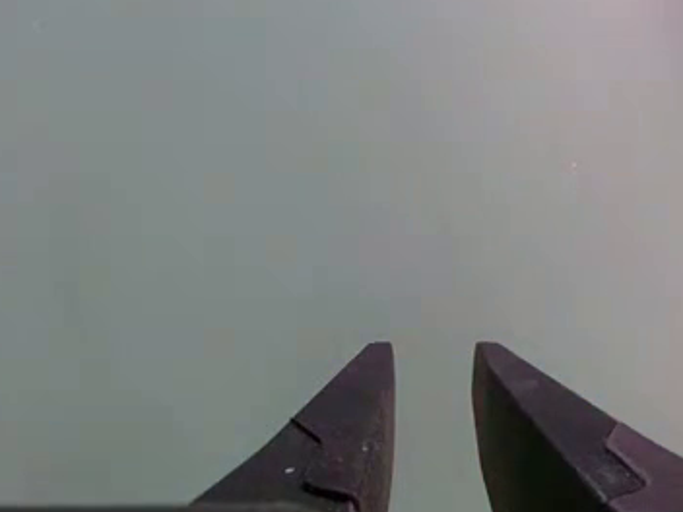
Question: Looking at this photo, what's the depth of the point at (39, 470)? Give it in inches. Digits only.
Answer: 6.3

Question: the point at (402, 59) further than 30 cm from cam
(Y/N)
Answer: N

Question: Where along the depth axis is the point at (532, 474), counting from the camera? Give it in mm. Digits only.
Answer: 78

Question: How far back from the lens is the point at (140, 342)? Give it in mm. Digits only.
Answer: 173

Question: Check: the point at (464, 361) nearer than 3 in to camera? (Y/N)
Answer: N

